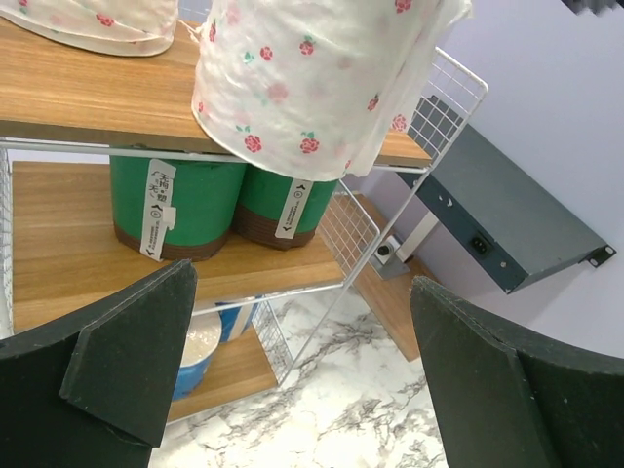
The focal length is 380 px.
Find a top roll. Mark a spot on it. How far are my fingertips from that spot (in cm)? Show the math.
Where the fingertips would meet: at (298, 286), depth ≈ 14.9 cm
Top roll: at (304, 82), depth ≈ 17.4 cm
Forward = object depth - fingertip depth = 17.4 - 14.9 = 2.5 cm
Right of the fingertips ≈ 0.2 cm
Down from the fingertips ≈ -9.0 cm
Distance = √(forward² + right² + down²) = √(2.5² + 0.2² + (-9.0)²) = 9.3 cm
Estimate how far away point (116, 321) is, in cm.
9.6
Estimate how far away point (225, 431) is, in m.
0.501
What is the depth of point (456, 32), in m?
0.809
